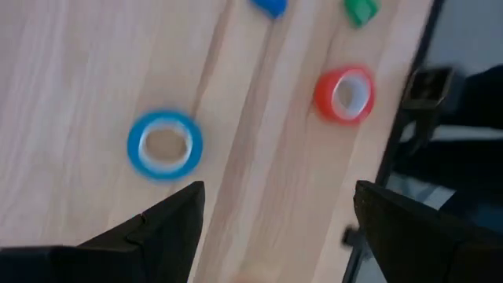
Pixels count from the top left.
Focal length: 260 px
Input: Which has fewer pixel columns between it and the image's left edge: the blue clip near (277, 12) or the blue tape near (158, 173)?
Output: the blue tape
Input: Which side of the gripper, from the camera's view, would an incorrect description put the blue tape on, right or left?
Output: right
